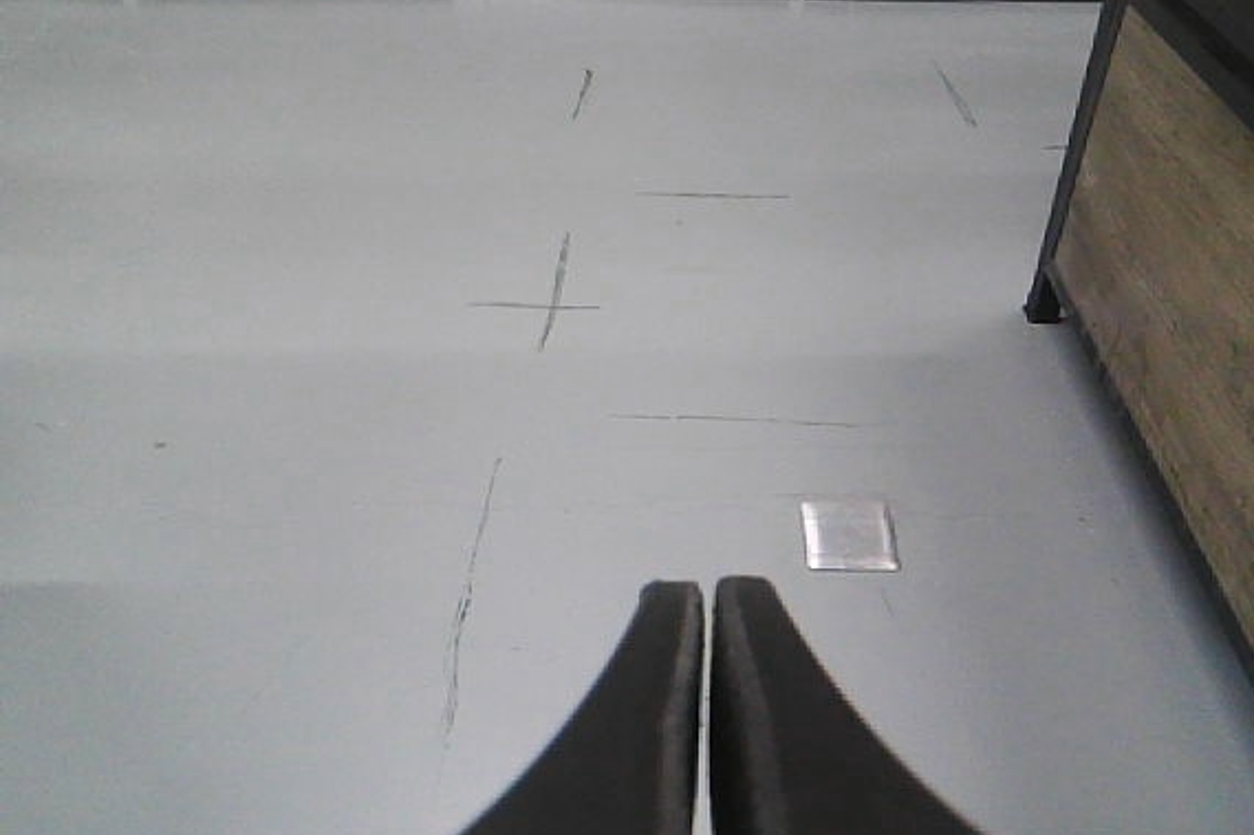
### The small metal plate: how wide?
0.12 m.

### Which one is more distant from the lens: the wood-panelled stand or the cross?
The cross.

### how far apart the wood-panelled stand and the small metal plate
0.50 m.

